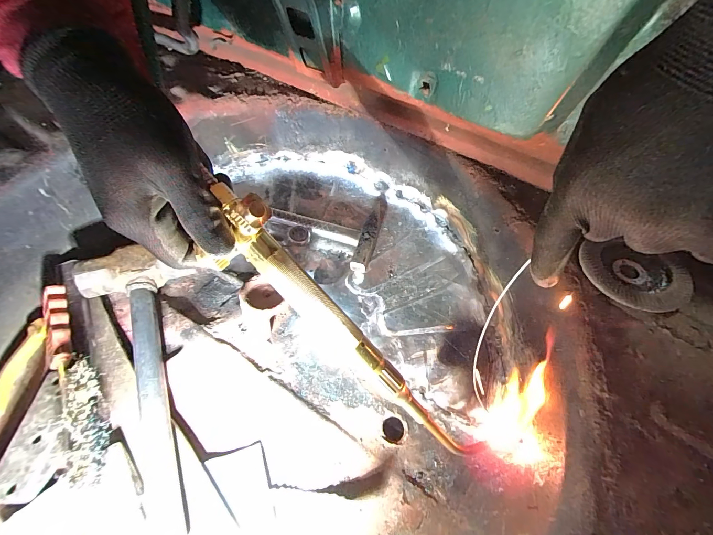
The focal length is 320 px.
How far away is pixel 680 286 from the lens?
0.281 metres

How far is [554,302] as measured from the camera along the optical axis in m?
0.293

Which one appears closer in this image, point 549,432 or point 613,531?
point 613,531

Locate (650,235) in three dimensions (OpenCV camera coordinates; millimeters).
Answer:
(139, -15, 153)

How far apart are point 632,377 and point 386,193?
14.60 inches

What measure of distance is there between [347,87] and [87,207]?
1.286 ft

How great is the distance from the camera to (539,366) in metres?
0.305

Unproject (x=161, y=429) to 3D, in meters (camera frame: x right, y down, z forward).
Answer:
(-0.190, 0.157, 0.314)

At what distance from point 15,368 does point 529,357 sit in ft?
1.846

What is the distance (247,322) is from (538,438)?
31.4 cm

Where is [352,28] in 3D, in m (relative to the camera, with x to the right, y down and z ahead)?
(-0.004, -0.254, 0.345)

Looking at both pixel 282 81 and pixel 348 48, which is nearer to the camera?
pixel 348 48

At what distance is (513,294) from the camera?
364mm

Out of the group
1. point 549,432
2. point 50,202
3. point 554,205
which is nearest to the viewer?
point 554,205

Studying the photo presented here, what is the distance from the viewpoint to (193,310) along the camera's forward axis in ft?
1.332

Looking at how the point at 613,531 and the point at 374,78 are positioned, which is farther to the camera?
the point at 374,78

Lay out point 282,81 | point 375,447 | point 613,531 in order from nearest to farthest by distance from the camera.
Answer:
point 613,531 → point 375,447 → point 282,81

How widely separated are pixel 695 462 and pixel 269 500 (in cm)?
34.3

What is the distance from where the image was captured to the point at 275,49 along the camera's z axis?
41.8cm

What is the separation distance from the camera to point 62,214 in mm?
418

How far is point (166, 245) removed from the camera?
229 millimetres

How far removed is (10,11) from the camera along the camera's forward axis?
17.5cm

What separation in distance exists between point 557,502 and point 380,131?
43.1 centimetres
